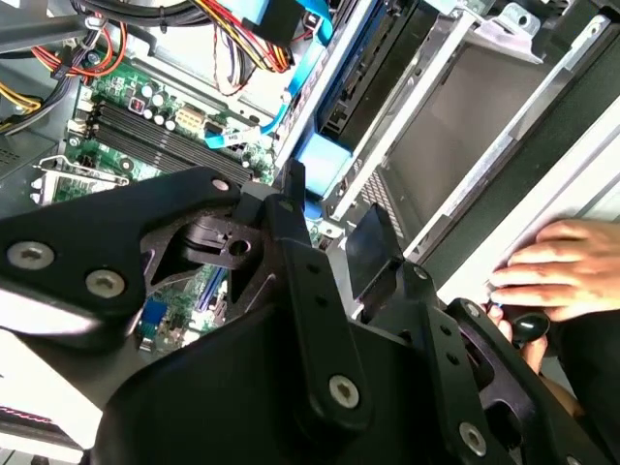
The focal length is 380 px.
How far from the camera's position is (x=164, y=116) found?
0.297 meters

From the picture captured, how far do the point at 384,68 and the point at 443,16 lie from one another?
3.0 centimetres

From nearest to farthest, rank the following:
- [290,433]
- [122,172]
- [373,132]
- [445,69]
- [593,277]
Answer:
[290,433] < [373,132] < [445,69] < [122,172] < [593,277]

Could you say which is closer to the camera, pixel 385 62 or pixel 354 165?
pixel 385 62

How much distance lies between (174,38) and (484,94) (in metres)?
0.222

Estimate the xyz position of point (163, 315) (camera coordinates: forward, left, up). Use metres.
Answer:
(0.412, 0.157, -0.091)

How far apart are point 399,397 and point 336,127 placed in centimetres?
12.7

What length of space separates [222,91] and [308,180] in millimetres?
155

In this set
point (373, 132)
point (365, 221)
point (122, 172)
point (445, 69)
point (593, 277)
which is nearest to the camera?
point (365, 221)

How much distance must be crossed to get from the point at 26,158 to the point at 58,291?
0.978 ft

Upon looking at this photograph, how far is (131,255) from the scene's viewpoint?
73mm

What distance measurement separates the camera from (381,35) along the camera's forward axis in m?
0.155

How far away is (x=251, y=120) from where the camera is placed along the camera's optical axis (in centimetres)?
31.5

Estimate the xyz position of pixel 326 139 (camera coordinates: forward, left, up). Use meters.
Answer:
(0.175, -0.008, 0.042)

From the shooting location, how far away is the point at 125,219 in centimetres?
8.1

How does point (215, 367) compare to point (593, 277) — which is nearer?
point (215, 367)

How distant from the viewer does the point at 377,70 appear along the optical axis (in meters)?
0.162

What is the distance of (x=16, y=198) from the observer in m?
0.291

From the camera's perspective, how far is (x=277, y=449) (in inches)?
2.28

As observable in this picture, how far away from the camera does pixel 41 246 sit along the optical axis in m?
0.065

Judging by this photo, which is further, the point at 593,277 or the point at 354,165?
the point at 593,277

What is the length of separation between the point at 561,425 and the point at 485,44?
0.622 ft

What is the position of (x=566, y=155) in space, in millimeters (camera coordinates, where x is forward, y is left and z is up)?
(162, -110, 32)
